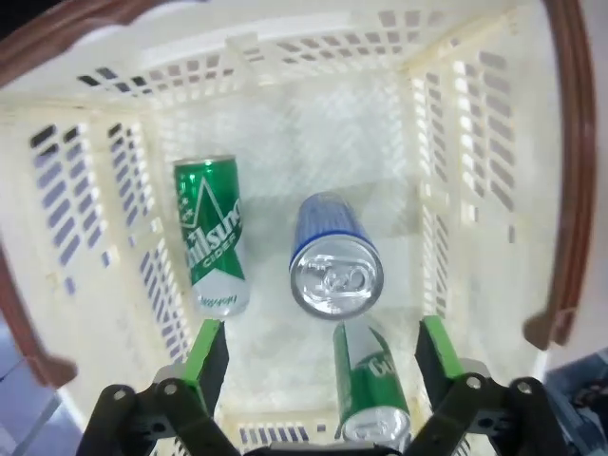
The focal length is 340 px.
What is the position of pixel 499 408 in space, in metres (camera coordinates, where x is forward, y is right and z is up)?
(0.081, 0.058, -0.052)

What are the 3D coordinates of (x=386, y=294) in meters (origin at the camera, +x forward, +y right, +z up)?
(0.326, 0.081, -0.058)

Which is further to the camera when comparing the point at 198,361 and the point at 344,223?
the point at 344,223

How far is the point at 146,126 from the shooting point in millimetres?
275

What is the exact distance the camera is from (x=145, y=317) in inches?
9.52

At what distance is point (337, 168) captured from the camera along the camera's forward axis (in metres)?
0.291

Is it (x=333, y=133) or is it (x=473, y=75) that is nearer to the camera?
(x=473, y=75)

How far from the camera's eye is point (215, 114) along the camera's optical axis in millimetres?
276

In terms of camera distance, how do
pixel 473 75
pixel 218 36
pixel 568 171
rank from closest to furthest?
pixel 568 171 < pixel 218 36 < pixel 473 75

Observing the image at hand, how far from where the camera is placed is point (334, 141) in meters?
0.284

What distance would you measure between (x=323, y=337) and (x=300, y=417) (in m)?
0.114

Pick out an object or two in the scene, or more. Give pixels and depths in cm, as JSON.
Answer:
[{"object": "Shopping basket", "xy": [95, 189], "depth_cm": 19.7}, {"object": "blue can", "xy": [334, 254], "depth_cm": 18.0}]

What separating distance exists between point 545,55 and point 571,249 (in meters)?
0.072

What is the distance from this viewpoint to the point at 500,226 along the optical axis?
0.519 feet

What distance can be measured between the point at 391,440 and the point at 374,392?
43 millimetres

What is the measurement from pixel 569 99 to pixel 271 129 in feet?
0.761

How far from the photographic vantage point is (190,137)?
28.2cm

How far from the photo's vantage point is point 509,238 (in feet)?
0.485
